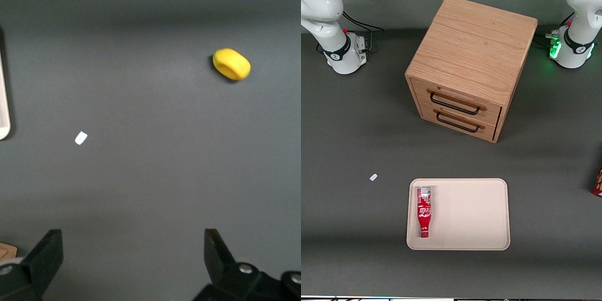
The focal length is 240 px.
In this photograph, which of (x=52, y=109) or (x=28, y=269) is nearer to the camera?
(x=28, y=269)

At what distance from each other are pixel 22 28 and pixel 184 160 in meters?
0.47

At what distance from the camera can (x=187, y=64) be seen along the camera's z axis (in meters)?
0.55

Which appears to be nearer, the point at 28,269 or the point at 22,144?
the point at 28,269

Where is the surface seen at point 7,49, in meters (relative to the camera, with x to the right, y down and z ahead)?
(-0.320, -0.226, 0.528)

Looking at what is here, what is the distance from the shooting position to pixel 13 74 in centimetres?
53.6

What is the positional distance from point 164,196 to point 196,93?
254 millimetres

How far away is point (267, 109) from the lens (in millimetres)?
572

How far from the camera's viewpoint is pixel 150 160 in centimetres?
57.3

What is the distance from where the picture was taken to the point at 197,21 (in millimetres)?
540

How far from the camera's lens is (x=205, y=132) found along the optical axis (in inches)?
22.51

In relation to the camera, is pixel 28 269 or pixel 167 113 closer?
pixel 28 269

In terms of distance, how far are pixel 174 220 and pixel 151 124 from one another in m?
0.24

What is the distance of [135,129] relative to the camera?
567 mm

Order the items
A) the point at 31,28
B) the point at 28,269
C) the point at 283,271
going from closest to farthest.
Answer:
the point at 28,269 < the point at 31,28 < the point at 283,271

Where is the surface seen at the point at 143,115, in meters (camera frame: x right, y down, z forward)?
(-0.015, -0.082, 0.561)

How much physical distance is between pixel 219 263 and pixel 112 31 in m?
0.54

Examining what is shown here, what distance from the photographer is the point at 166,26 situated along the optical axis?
538mm

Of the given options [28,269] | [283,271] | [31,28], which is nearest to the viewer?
[28,269]

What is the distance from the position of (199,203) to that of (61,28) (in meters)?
0.51

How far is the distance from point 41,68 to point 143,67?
230 millimetres

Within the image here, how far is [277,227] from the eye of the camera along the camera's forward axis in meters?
0.61

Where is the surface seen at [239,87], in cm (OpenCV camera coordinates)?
(20.7, -14.6, 56.3)
